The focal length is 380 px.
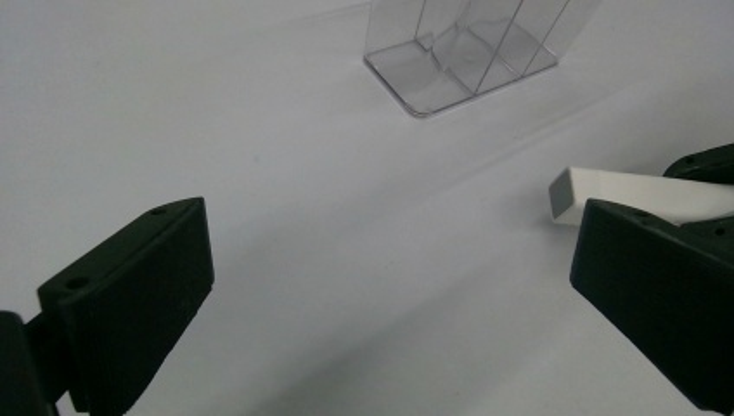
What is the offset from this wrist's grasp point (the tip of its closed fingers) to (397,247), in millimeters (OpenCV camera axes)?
(4, 9, 52)

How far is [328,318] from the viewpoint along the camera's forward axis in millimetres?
145

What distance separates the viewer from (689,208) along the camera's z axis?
150 millimetres

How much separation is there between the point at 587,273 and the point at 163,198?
0.523 ft

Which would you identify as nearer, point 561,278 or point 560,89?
point 561,278

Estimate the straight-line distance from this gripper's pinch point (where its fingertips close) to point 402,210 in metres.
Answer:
0.063

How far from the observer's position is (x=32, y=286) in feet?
0.446

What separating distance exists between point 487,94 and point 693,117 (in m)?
0.144

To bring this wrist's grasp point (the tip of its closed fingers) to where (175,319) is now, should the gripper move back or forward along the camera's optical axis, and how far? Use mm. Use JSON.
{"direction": "back", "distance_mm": 38}

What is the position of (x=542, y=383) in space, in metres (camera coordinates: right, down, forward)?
(0.068, 0.067, 0.144)

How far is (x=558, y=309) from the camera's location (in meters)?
0.161

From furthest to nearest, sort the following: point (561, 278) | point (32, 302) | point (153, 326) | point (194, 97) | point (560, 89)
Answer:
point (560, 89) > point (194, 97) > point (561, 278) > point (32, 302) > point (153, 326)

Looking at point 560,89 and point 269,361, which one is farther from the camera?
point 560,89

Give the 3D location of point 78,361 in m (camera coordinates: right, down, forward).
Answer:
(-0.042, 0.022, 0.055)

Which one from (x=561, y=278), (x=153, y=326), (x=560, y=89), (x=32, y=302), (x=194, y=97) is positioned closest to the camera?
(x=153, y=326)

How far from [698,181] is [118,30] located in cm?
30.7

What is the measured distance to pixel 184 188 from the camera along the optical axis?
166 millimetres

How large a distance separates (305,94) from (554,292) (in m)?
0.159

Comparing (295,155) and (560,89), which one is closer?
(295,155)

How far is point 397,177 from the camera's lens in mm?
186

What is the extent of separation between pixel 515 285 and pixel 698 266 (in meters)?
0.102

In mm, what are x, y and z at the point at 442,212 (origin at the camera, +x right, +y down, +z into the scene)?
(36, 2, 179)

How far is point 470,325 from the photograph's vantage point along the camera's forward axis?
152 mm

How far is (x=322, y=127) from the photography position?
0.642 ft

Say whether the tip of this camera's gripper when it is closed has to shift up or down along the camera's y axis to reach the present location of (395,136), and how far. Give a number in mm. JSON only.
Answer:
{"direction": "up", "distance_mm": 46}

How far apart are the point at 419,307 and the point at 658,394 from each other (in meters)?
0.100

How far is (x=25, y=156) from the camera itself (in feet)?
0.535
